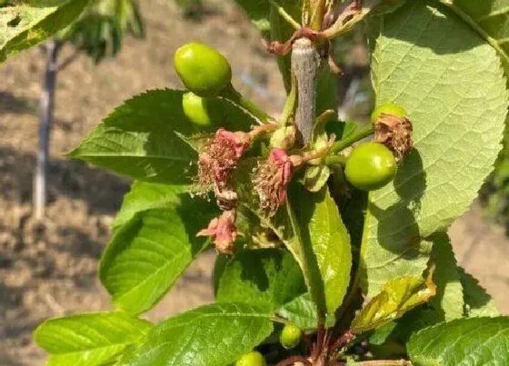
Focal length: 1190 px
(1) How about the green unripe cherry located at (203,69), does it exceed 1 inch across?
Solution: No
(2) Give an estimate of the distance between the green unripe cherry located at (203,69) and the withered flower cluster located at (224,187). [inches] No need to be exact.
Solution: 1 inch
